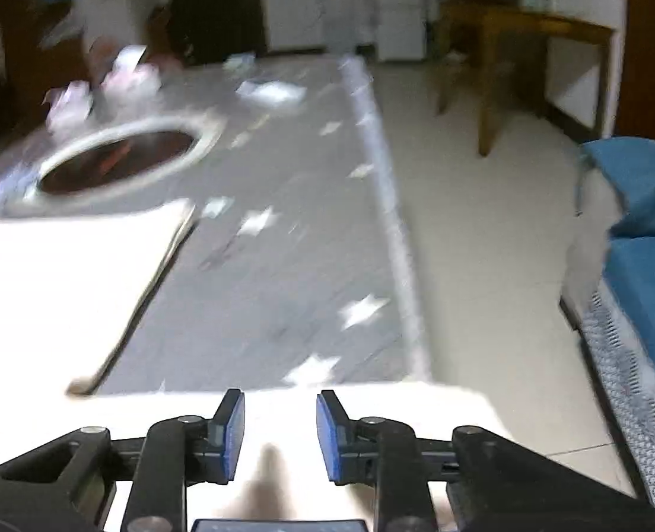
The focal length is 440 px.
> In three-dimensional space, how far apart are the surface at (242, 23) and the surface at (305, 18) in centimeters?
Around 68.7 cm.
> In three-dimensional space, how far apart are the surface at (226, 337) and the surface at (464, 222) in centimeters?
Around 151.6 cm.
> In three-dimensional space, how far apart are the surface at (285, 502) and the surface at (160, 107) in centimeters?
Around 75.1 cm.
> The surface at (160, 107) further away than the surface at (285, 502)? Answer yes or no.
Yes.
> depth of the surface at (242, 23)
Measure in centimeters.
Approximately 423.0 cm.
